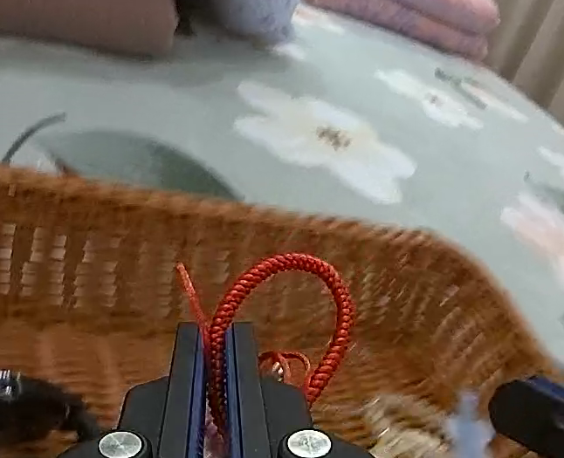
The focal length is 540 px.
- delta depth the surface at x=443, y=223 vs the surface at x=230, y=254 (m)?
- 0.229 metres
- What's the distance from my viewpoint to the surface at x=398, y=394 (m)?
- 0.236 metres
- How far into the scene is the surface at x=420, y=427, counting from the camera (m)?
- 0.217 metres
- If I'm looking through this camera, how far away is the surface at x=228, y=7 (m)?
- 0.613 metres
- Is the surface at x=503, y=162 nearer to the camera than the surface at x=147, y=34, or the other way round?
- The surface at x=147, y=34
